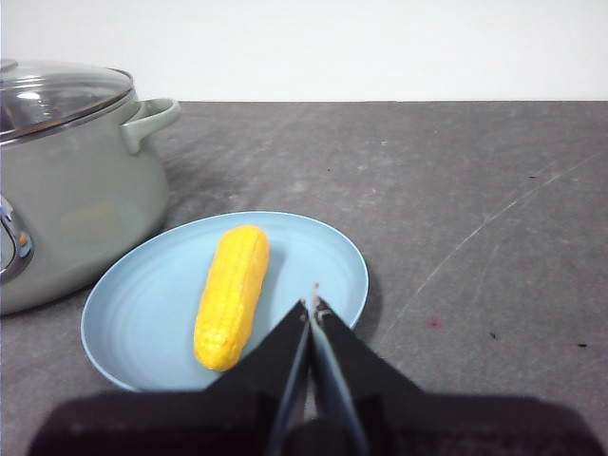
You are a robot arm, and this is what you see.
Work out how far the spot at pixel <509, 41> is from the camera's viewpoint. Use centimeters.

64.5

Work out how far the spot at pixel <150, 218> is from the camera's viewpoint. Use centimeters.

37.1

Work out how far the spot at pixel <481, 25> is from the camera's viewpoint. Use centimeters.

64.4

Work out how far the spot at pixel <440, 107> is from the camera's viewpoint. Use centimeters.

68.6

Work out how far the spot at pixel <559, 344> is from the camera's viewpoint. Use centimeters.

27.0

Work out how far the spot at pixel <480, 208> is from the camera's viewpoint. Use centimeters.

41.7

I need to know if the spot at pixel <370, 380> is closer than 6 centimetres to the camera. (Y/N)

N

